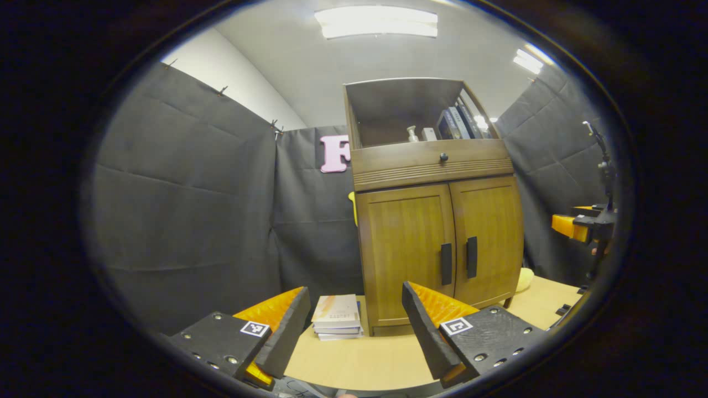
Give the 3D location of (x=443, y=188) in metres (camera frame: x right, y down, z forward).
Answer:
(0.306, -0.052, 0.542)

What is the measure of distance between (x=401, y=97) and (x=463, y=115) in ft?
1.208

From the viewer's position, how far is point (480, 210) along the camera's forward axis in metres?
0.511

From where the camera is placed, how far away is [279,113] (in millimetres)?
1861

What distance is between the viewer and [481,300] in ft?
1.495

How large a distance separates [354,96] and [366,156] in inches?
21.16

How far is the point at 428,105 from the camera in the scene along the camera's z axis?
0.871m

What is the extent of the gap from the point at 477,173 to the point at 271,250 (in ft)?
3.853

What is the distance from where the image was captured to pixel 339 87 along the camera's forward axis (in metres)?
2.017

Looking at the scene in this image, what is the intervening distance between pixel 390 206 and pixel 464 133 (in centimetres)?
62.0

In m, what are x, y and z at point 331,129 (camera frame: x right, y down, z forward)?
(-0.188, -0.735, 1.447)

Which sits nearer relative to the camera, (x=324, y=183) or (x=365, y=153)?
(x=365, y=153)

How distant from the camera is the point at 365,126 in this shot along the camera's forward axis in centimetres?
106.8

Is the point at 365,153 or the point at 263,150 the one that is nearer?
the point at 365,153

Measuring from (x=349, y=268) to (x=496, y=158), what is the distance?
1.120m

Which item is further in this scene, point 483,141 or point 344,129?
point 344,129

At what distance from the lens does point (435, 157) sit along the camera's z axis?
1.839 feet

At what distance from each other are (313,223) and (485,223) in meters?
1.014

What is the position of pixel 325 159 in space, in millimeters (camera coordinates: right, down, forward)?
(-213, -375, 1334)

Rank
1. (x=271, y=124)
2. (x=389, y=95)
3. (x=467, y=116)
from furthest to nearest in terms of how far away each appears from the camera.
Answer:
(x=271, y=124)
(x=389, y=95)
(x=467, y=116)

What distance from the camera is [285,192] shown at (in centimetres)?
120.3

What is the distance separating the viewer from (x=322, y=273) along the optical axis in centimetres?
111.0

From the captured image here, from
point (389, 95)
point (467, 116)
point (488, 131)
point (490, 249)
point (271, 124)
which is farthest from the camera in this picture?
point (271, 124)
